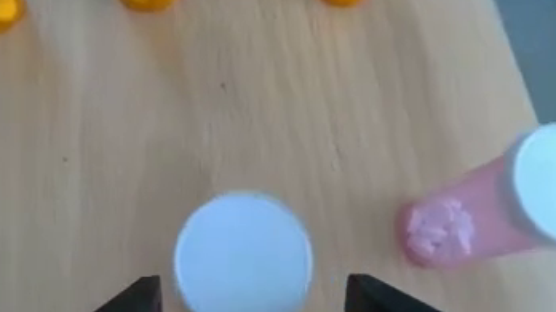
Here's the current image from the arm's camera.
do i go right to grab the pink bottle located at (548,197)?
Yes
